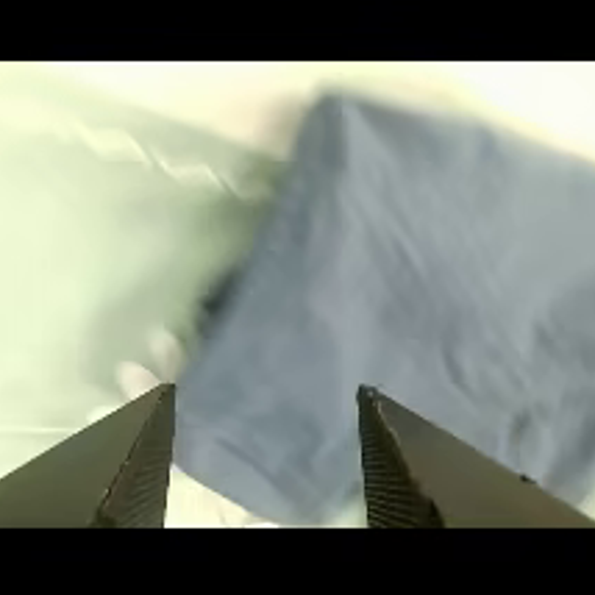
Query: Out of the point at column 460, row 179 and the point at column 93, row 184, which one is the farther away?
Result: the point at column 460, row 179
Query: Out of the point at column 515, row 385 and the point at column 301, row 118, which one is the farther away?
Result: the point at column 515, row 385
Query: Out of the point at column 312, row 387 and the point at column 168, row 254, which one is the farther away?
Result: the point at column 312, row 387
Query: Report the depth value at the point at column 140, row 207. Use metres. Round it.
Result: 0.27 m
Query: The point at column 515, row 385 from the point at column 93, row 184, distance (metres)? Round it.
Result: 0.34 m
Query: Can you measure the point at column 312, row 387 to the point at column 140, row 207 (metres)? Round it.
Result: 0.14 m
